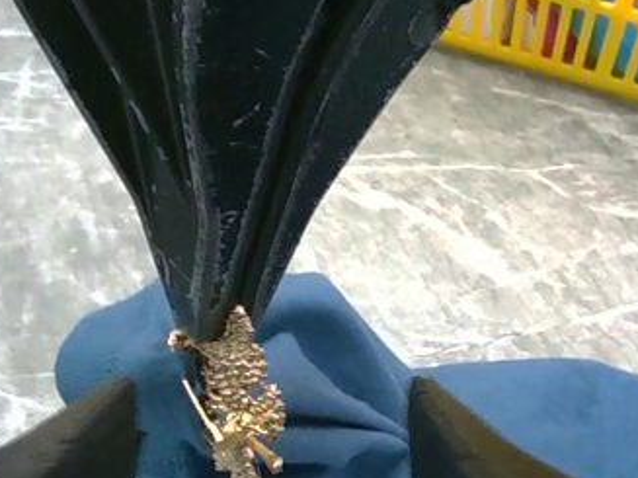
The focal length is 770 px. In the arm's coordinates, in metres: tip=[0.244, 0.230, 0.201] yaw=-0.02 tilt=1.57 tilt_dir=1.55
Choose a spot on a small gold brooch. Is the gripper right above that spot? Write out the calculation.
Small gold brooch: at (239, 400)
Where the gripper would land: (269, 393)
Offset right in the picture: about -0.006 m
Offset up in the picture: about -0.004 m
Picture right, in the arm's axes = (cos(yaw), sin(yaw)) = (cos(-0.02), sin(-0.02)) = (1.000, -0.020)
Picture up, in the arm's axes = (-sin(yaw), cos(yaw)) = (0.020, 1.000)
Move = offset right * picture right + offset up * picture up = -0.006 * (1.000, -0.020) + (-0.004) * (0.020, 1.000) = (-0.006, -0.004) m
Goal = tip + move = (0.244, 0.230) + (-0.006, -0.004) = (0.238, 0.226) m
Distance to move = sqrt((-0.006)^2 + (-0.004)^2) = 0.007 m
Lined up (within 0.02 m)? 0.007 < 0.02, so yes
